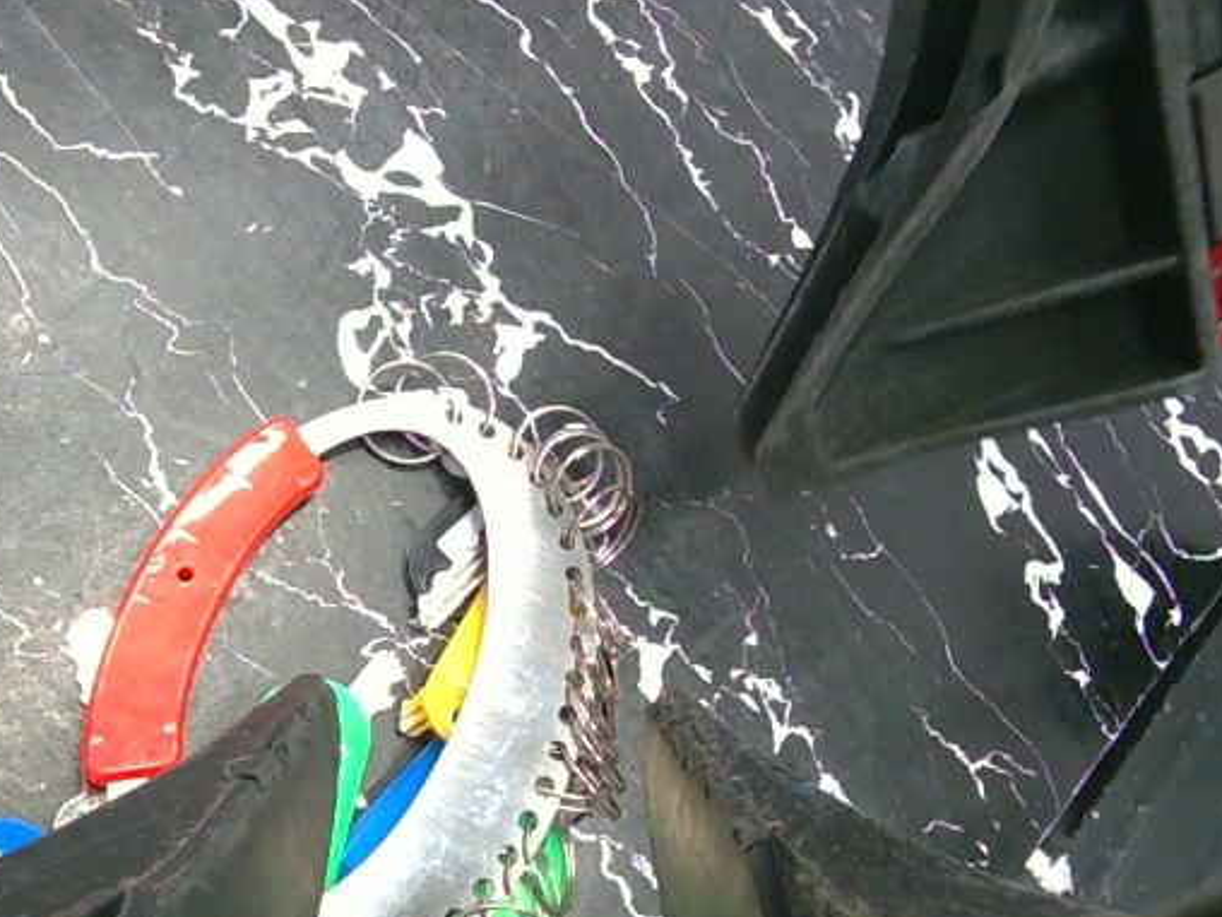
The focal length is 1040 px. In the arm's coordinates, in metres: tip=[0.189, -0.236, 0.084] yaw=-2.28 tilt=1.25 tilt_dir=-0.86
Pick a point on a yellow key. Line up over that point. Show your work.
Yellow key: at (434, 706)
Where the gripper would land: (342, 772)
Error right in the image ≈ 0.016 m
Error up in the image ≈ 0.014 m
Image right, in the arm's axes = (cos(yaw), sin(yaw)) = (cos(-2.28), sin(-2.28)) = (-0.651, -0.759)
Image up, in the arm's axes = (-sin(yaw), cos(yaw)) = (0.759, -0.651)
Move = error right · image right + error up · image up = 0.016 · (-0.651, -0.759) + 0.014 · (0.759, -0.651) = (0.000, -0.021) m
Goal = tip + move = (0.189, -0.236) + (0.000, -0.021) = (0.189, -0.257) m
Distance to move = √(0.000² + (-0.021)²) = 0.021 m
Lined up to begin with (within 0.02 m)? 0.021 ≥ 0.02, so no
